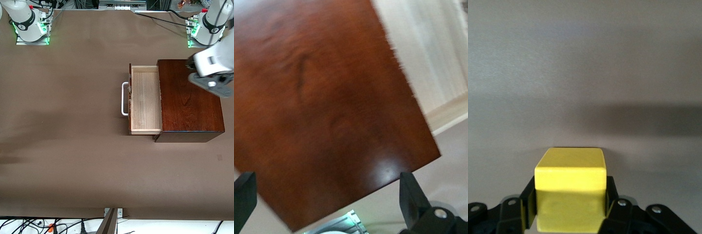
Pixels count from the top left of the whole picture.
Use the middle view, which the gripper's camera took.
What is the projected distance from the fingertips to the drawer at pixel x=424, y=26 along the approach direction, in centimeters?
23.8
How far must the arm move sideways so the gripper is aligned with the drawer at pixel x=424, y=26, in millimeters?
138 right
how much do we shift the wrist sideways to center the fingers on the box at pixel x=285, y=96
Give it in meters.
0.061 left
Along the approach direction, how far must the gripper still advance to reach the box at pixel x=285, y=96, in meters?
0.137
